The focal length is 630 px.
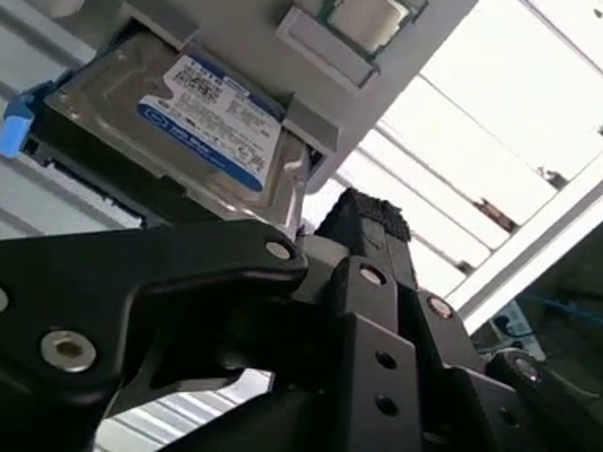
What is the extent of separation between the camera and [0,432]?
0.072 meters

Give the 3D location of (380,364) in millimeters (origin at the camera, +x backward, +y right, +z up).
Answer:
(-93, 12, -21)

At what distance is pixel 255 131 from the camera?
0.302 metres

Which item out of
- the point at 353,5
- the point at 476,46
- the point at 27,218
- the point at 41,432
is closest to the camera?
the point at 41,432

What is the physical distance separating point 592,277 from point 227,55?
1.223 m

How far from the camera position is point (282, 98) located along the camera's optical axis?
0.354 m

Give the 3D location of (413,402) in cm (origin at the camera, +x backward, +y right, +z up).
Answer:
(-8.8, 1.6, -2.5)

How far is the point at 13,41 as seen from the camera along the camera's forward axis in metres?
0.361

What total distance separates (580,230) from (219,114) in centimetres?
24.1

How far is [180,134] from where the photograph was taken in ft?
0.824

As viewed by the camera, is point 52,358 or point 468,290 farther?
point 468,290

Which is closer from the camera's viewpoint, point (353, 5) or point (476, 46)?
point (353, 5)

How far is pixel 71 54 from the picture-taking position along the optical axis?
36.2 cm

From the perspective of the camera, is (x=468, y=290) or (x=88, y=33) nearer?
(x=88, y=33)

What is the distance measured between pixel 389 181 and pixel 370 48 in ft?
0.282

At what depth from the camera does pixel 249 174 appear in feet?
0.867

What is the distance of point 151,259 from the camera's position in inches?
3.85

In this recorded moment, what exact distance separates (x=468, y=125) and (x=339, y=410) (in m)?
0.309

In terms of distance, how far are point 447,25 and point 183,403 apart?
0.339m

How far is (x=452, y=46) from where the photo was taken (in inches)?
13.52

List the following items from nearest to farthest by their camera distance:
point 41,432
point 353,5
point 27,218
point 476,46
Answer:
1. point 41,432
2. point 353,5
3. point 476,46
4. point 27,218

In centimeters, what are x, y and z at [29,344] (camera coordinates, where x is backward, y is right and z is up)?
(-7.3, -3.2, -1.4)

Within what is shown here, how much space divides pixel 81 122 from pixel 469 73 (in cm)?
22.1
